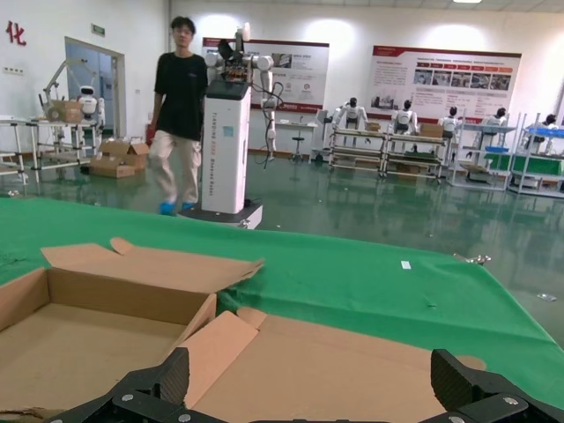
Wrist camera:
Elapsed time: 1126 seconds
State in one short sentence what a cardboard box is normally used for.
It is normally used for storing, packing or shipping things.
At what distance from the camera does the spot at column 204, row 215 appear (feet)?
8.3 ft
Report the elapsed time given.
1126 seconds
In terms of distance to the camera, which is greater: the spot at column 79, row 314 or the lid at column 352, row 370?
the spot at column 79, row 314
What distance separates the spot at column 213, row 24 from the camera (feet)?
20.7 ft
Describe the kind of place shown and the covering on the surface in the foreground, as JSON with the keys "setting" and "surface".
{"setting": "indoor robotics lab or workshop", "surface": "green cloth"}
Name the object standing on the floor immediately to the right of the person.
a white robot with arms
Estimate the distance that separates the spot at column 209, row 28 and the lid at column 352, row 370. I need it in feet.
23.3 ft
